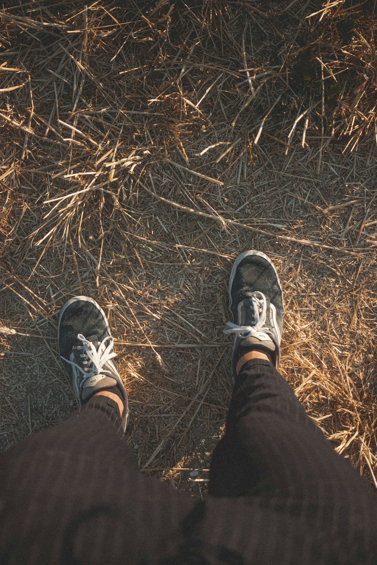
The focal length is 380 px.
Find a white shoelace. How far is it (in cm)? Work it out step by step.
Location: (93, 357)
Endpoints: (75, 370), (113, 342)
Size in the image = sqrt((113 - 75)^2 + (370 - 342)^2) = 47 px
Physical size ≈ 8.8 cm
Depth = focal length * physical size / size in the image = 380 * 8.8 / 47 = 71.1 cm
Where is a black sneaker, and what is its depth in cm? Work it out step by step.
Location: (88, 350)
Endpoints: (72, 298), (124, 429)
Size in the image = sqrt((124 - 72)^2 + (429 - 298)^2) = 141 px
Physical size ≈ 26.8 cm
Depth = focal length * physical size / size in the image = 380 * 26.8 / 141 = 72.2 cm
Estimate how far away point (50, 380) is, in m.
0.73
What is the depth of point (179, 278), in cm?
73.6
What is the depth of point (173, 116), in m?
0.70
